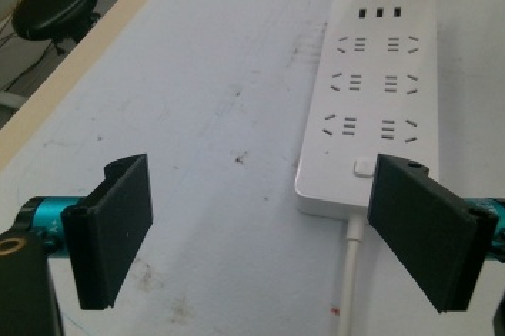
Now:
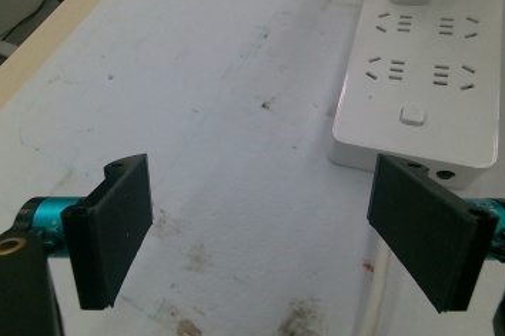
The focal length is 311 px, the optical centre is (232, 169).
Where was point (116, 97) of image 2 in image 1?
[105, 157]
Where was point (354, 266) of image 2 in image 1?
[323, 312]
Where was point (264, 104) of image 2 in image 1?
[238, 159]
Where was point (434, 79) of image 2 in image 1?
[382, 133]
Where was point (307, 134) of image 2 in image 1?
[277, 185]
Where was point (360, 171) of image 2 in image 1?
[325, 219]
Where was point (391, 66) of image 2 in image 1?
[344, 122]
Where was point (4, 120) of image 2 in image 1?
[3, 183]
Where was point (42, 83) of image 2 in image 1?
[37, 146]
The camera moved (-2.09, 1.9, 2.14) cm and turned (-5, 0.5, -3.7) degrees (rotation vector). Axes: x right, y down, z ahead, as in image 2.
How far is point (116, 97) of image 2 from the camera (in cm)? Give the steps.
Same point in image 1: (105, 157)
Lens distortion: small
With the camera's turn undone = (105, 157) rotated by (5, -0.5, 3.7) degrees = (103, 121)
Disparity in y = 121 - 97 = 24 px
Pixels from centre = 121 - 169 = -48 px
Depth = (focal length · move down - pixels from centre · move ahead) / disparity = (311 · 1.9 - (-48) · 2.14) / 24 = (590.9 - (-102.72)) / 24 = 693.62 / 24 = 28.9 cm
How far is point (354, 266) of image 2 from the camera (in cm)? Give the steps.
Same point in image 1: (323, 312)
Lens distortion: small
With the camera's turn undone = (323, 312) rotated by (5, -0.5, 3.7) degrees = (309, 285)
Disparity in x = 309 - 354 = -45 px
Pixels from centre = 309 - 232 = 77 px
Depth = (focal length · move right - pixels from centre · move ahead) / disparity = (311 · (-2.09) - 77 · 2.14) / (-45) = (-649.99 - 164.78) / (-45) = -814.77 / (-45) = 18.1 cm
